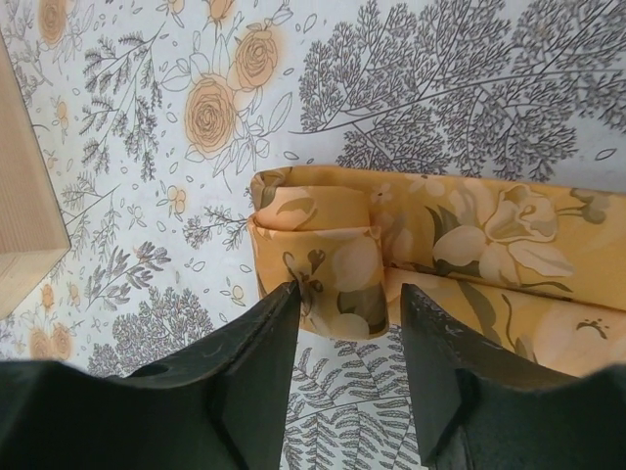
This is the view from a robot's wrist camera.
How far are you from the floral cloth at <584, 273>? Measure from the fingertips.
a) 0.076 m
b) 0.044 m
a)
